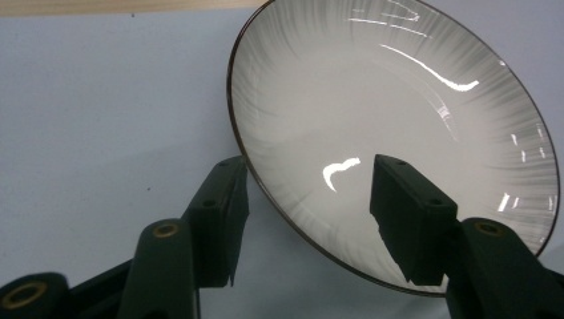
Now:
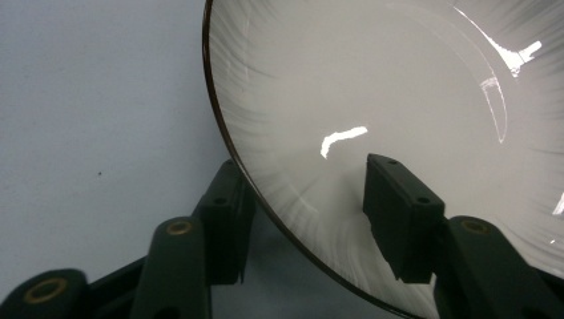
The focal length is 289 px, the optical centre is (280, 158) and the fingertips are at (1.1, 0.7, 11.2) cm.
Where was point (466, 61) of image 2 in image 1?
[426, 99]
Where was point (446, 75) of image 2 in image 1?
[411, 109]
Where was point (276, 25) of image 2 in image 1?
[277, 78]
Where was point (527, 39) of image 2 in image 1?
[472, 81]
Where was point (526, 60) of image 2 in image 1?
[472, 97]
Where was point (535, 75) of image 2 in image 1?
[480, 108]
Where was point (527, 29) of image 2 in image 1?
[472, 74]
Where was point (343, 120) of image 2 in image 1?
[335, 146]
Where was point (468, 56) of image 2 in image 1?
[428, 95]
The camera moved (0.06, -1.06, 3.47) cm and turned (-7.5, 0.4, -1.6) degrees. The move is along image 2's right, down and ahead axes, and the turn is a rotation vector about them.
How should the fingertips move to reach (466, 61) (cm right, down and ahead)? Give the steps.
Same point in image 1: (426, 99)
Lens distortion: small
With the camera's turn undone = (426, 99) rotated by (7.5, -0.4, 1.6) degrees = (431, 63)
Shift in x = 431 − 466 = -35 px
Pixels from centre = 431 − 280 = 151 px
Depth = (focal length × move right − pixels from centre × move ahead) ÷ shift = (289 × 0.06 − 151 × 3.47) ÷ (-35) = (17.34 − 523.97) ÷ (-35) = -506.63 ÷ (-35) = 14.5 cm
Right of the camera = (x − centre x) × depth ÷ focal length = (466 − 280) × 14.5 ÷ 289 = 9.3 cm
Down from the camera = (y − centre y) × depth ÷ focal length = (61 − 158) × 14.5 ÷ 289 = -4.9 cm
From the fingertips = (right, down, depth) − fingertips = (9.3, -4.9, 14.5) − (1.1, 0.7, 11.2) = (8.2, -5.6, 3.3) cm
Between the fingers? no
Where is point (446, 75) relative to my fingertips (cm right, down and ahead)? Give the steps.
Same point in image 1: (411, 109)
Lens distortion: small
With the camera's turn undone = (411, 109) rotated by (7.5, -0.4, 1.6) degrees = (414, 73)
Shift in x = 414 − 446 = -32 px
Pixels from centre = 414 − 280 = 134 px
Depth = (focal length × move right − pixels from centre × move ahead) ÷ shift = (289 × 0.06 − 134 × 3.47) ÷ (-32) = (17.34 − 464.98) ÷ (-32) = -447.64 ÷ (-32) = 14.0 cm
Right of the camera = (x − centre x) × depth ÷ focal length = (446 − 280) × 14.0 ÷ 289 = 8.0 cm
Down from the camera = (y − centre y) × depth ÷ focal length = (75 − 158) × 14.0 ÷ 289 = -4.0 cm
From the fingertips = (right, down, depth) − fingertips = (8.0, -4.0, 14.0) − (1.1, 0.7, 11.2) = (6.9, -4.7, 2.8) cm
Between the fingers? no
